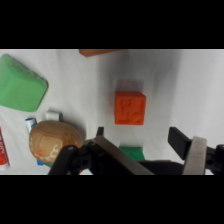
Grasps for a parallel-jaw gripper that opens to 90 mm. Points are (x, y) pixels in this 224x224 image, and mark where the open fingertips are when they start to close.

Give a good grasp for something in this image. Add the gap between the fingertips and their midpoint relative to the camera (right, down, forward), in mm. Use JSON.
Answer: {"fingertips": [[109, 106], [146, 107]], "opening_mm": 73, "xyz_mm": [32, -13, 240]}

